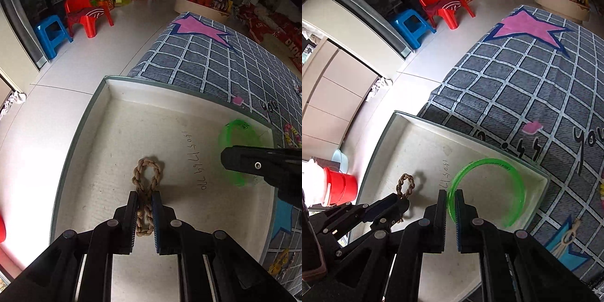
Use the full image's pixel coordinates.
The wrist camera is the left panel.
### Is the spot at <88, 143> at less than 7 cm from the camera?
No

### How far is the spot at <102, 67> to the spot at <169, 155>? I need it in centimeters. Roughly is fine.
104 cm

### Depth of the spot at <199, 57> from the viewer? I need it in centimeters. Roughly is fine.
20 cm

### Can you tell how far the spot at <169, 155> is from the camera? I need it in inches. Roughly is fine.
5 in

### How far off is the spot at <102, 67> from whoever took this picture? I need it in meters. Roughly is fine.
0.89 m

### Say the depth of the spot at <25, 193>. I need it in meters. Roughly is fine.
0.60 m

